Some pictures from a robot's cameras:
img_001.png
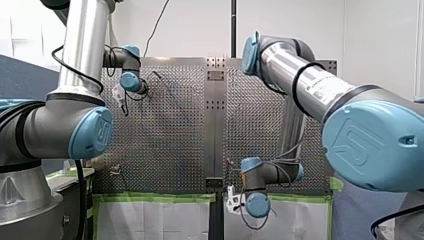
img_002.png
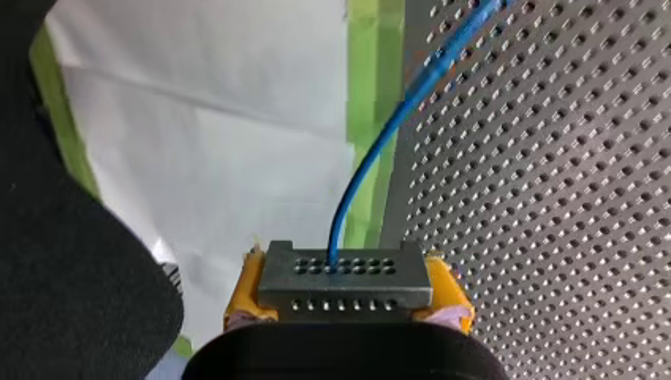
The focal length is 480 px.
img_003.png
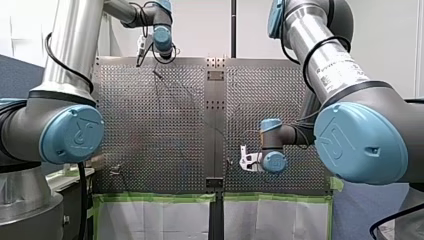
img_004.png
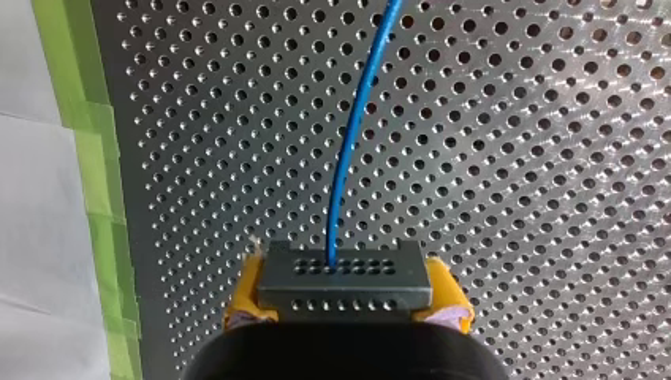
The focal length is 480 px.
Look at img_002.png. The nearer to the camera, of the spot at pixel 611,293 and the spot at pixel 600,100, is the spot at pixel 600,100.
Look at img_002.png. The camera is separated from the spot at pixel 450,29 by 38.5 cm.
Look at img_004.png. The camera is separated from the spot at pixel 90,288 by 49.8 cm.
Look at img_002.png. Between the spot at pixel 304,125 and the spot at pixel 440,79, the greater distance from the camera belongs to the spot at pixel 304,125.
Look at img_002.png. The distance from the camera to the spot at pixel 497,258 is 48.0 cm.
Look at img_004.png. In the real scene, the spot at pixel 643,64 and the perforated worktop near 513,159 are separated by 9.7 cm, point to point.
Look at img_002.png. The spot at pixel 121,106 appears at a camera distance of 57.4 cm.
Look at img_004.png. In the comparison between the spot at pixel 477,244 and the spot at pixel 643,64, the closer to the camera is the spot at pixel 643,64.
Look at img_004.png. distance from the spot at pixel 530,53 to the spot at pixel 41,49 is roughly 36.8 cm
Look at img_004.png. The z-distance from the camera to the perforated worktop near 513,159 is 34.6 cm.
